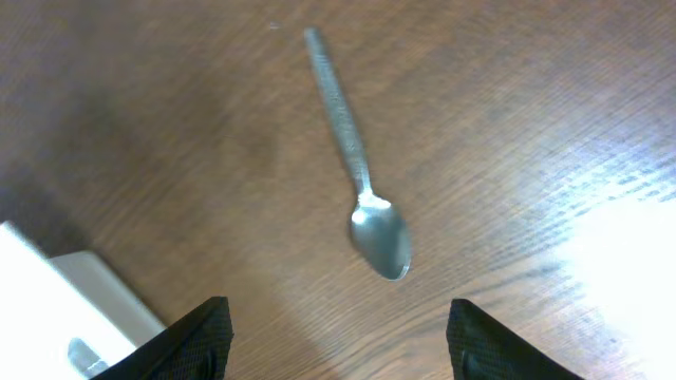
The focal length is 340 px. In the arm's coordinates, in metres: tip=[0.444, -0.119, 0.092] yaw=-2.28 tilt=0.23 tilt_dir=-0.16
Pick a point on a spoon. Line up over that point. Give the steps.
Spoon: at (381, 239)
Where the gripper would land: (357, 211)
Error right in the image ≈ 0.014 m
Error up in the image ≈ -0.016 m
Image right, in the arm's axes = (cos(yaw), sin(yaw)) = (cos(-2.28), sin(-2.28)) = (-0.651, -0.759)
Image up, in the arm's axes = (-sin(yaw), cos(yaw)) = (0.759, -0.651)
Move = error right × image right + error up × image up = 0.014 × (-0.651, -0.759) + (-0.016) × (0.759, -0.651) = (-0.021, 0.000) m
Target = tip + move = (0.444, -0.119) + (-0.021, 0.000) = (0.423, -0.119) m
Distance to move = √((-0.021)² + 0.000²) = 0.021 m
Already lined up (within 0.02 m)? 0.021 ≥ 0.02, so no
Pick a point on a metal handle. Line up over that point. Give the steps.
Metal handle: at (343, 127)
Where the gripper would land: (357, 211)
Error right in the image ≈ -0.008 m
Error up in the image ≈ 0.046 m
Image right, in the arm's axes = (cos(yaw), sin(yaw)) = (cos(-2.28), sin(-2.28)) = (-0.651, -0.759)
Image up, in the arm's axes = (-sin(yaw), cos(yaw)) = (0.759, -0.651)
Move = error right × image right + error up × image up = -0.008 × (-0.651, -0.759) + 0.046 × (0.759, -0.651) = (0.040, -0.024) m
Target = tip + move = (0.444, -0.119) + (0.040, -0.024) = (0.484, -0.143) m
Distance to move = √(0.040² + (-0.024)²) = 0.047 m
Already lined up (within 0.02 m)? 0.047 ≥ 0.02, so no
